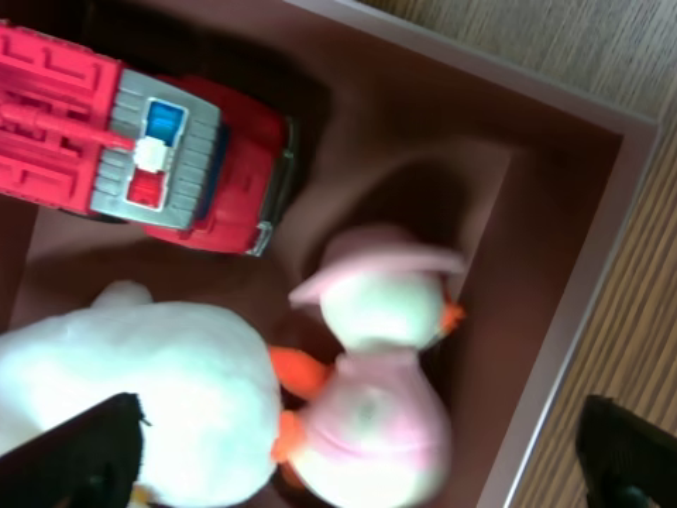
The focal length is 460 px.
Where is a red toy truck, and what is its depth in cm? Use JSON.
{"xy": [109, 143], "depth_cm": 12.3}
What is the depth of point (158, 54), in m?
0.186
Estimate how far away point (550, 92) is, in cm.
11.8
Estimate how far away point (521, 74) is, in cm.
11.7
